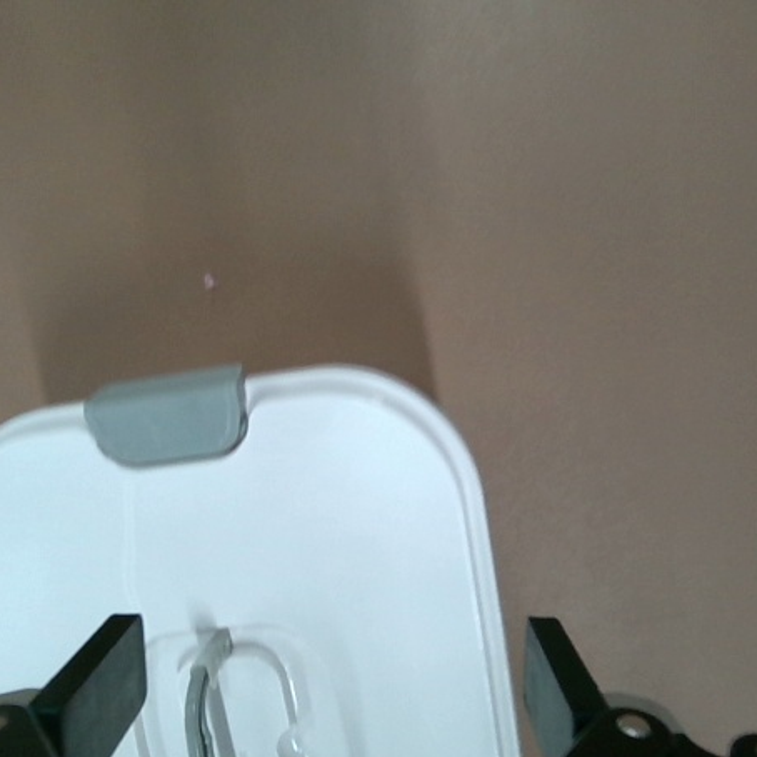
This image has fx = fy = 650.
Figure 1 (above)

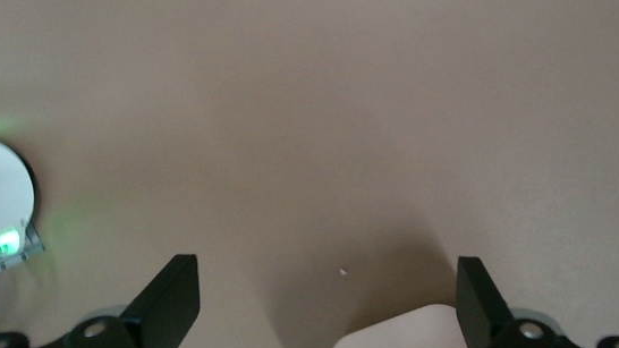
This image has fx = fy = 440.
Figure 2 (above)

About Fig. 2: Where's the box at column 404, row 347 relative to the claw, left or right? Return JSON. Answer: {"result": "right"}
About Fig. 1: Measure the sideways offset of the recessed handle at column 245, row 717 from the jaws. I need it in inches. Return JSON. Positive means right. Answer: {"right_in": -1.8}
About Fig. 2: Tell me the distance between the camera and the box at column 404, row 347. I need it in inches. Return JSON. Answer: {"result_in": 18.0}
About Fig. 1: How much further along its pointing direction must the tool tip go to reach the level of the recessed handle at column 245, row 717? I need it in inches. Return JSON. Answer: {"result_in": 4.4}
